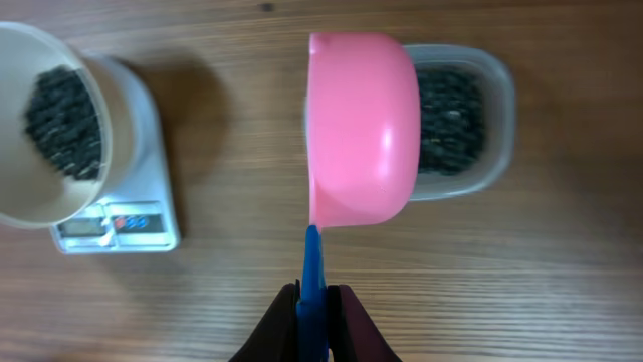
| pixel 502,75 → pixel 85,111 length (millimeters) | 381 |
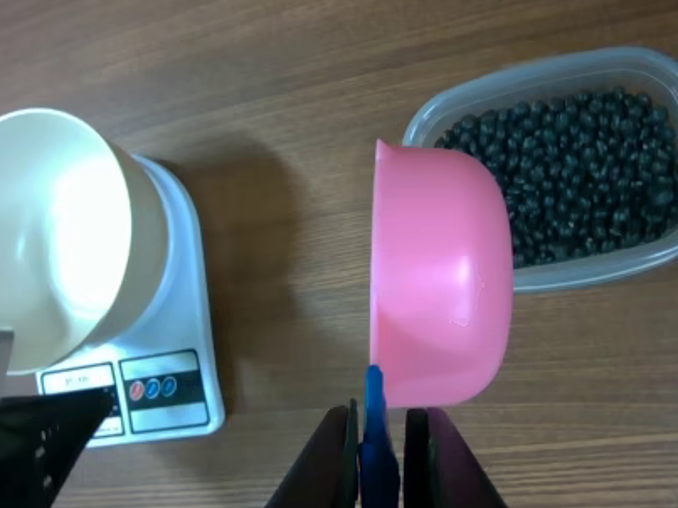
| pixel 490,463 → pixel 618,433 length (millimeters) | 82 |
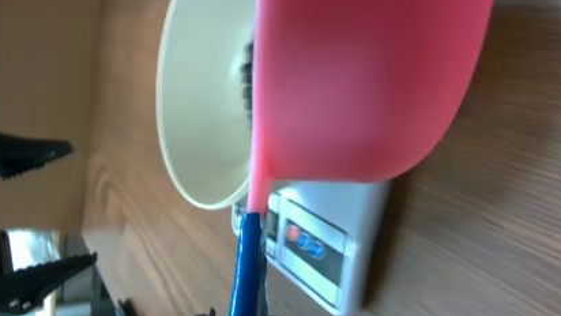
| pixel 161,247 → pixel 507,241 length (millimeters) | 468 |
